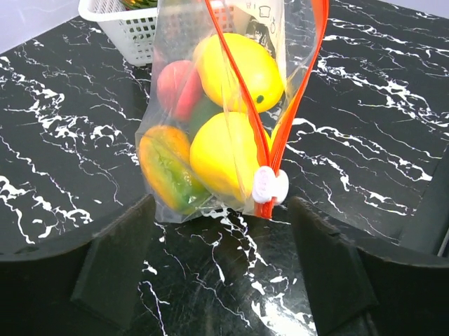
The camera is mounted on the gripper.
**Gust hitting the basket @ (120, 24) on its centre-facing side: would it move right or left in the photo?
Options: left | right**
left

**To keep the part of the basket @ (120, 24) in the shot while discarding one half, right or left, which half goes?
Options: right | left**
right

